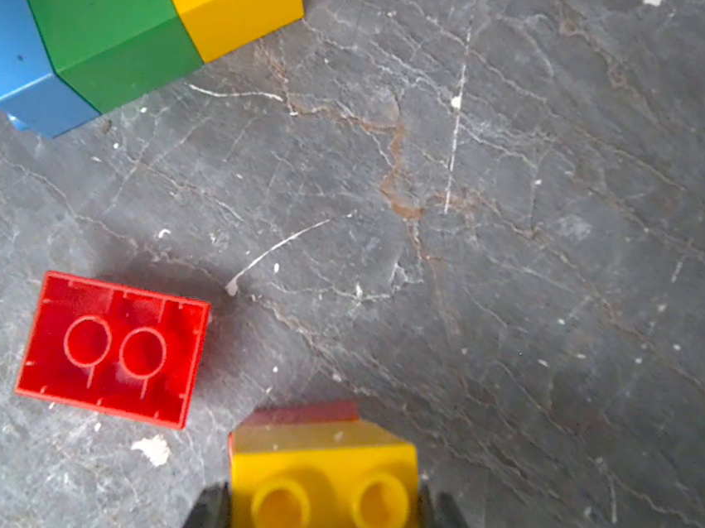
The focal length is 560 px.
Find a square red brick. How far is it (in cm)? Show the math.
Position in the image: (118, 339)
Edge pixels: (32, 330), (197, 367)
Apparent size = √((197 - 32)² + (367 - 330)²) = 169 px
Real size ≈ 4.6 cm
Depth = focal length · real size / apparent size = 560 · 4.6 / 169 = 15.2 cm
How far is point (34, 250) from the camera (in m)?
0.182
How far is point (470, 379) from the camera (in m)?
0.170
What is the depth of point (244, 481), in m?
0.089
